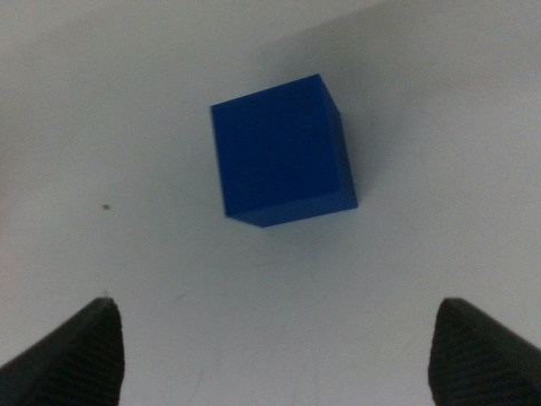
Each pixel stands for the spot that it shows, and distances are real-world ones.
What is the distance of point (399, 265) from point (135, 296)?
0.139 meters

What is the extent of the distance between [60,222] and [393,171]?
0.623ft

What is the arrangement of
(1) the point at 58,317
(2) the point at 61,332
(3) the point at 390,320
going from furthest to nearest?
(1) the point at 58,317 > (3) the point at 390,320 > (2) the point at 61,332

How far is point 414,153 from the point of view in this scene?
0.809 ft

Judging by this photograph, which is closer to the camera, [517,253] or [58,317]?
[517,253]

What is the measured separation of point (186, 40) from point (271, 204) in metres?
0.133

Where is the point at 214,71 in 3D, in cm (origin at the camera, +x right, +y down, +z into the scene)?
(-3.1, -7.3, 28.3)

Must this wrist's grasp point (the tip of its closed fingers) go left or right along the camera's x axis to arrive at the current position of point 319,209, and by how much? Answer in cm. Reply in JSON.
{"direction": "right", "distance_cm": 2.2}

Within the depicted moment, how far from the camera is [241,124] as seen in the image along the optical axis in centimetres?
21.8

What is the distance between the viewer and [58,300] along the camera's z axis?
28.6 cm

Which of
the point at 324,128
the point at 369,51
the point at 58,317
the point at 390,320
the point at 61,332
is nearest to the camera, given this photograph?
the point at 61,332

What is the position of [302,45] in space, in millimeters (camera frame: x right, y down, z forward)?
(17, -83, 271)

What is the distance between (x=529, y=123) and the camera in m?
0.235

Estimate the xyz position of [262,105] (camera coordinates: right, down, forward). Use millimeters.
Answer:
(-4, -41, 217)

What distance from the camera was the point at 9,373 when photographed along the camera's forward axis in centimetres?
8.1

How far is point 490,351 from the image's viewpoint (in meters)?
0.094

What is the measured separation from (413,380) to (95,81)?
0.785 ft

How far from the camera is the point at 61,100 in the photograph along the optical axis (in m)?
0.308

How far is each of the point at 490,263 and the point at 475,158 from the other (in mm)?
48

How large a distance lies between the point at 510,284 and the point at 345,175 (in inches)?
3.32

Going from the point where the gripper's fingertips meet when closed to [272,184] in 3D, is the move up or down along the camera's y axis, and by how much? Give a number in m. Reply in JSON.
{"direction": "up", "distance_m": 0.040}

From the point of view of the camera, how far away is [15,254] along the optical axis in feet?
0.980

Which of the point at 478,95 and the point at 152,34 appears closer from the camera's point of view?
the point at 478,95

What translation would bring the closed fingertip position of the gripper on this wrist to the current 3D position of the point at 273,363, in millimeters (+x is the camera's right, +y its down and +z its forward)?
(1, 46, 130)

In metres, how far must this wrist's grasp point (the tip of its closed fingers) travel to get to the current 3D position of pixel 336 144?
0.117

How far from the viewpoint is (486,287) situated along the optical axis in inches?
9.02
